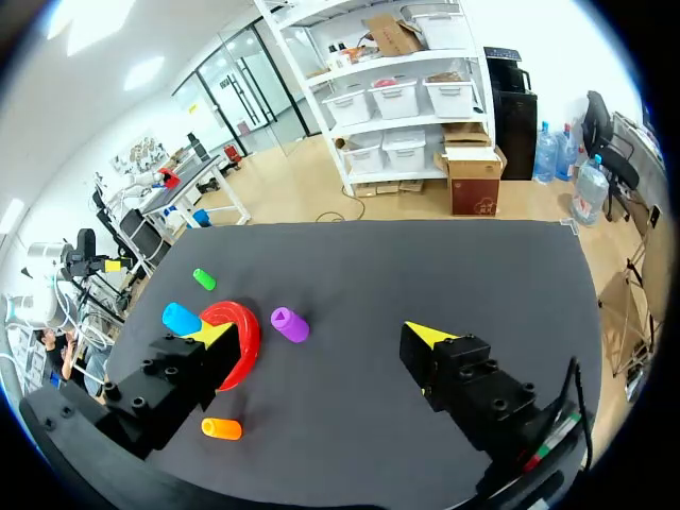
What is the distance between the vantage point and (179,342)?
0.222 feet

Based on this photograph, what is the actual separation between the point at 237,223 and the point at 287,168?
3.640 feet

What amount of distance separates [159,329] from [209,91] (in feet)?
16.937

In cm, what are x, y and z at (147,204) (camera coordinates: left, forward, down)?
(211.9, 197.9, -51.5)

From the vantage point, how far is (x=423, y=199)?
4.869 feet

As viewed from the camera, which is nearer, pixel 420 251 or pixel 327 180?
pixel 420 251

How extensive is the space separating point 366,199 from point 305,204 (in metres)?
0.573

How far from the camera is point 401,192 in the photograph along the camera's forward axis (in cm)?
161.9

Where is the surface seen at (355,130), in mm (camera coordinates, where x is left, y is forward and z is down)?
(-186, 1344, -787)

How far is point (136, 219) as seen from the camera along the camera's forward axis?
5.144 feet

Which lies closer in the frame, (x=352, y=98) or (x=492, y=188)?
(x=492, y=188)

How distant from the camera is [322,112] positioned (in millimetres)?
1396

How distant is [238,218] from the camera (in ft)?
7.542

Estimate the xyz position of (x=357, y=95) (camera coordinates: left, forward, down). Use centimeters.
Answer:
(-19.1, 118.1, -97.5)

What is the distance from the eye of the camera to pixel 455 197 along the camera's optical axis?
1135 mm

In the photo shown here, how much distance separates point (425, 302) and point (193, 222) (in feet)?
6.499

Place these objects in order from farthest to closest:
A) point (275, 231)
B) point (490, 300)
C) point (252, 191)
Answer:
point (252, 191) > point (275, 231) > point (490, 300)

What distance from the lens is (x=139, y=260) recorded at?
6.046 ft

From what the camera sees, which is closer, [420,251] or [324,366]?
[324,366]

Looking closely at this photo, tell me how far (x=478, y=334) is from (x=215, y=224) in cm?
274.3

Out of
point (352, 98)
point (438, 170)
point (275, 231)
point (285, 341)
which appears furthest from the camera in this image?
point (438, 170)

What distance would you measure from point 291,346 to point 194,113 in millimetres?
5820

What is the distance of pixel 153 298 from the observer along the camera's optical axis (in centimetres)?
55.2
